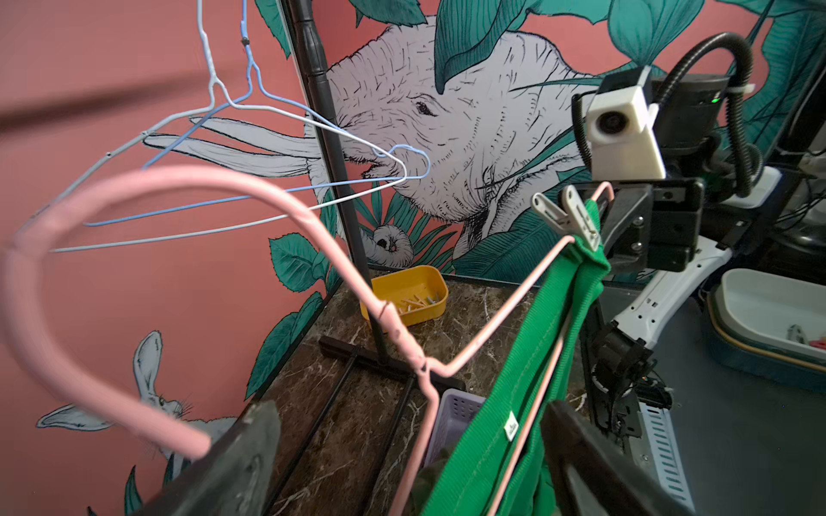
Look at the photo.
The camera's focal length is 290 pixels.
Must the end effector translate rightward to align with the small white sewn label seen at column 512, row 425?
yes

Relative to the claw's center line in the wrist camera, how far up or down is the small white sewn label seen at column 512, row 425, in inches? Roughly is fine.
down 2 inches

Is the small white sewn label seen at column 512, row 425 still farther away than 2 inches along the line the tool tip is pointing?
no

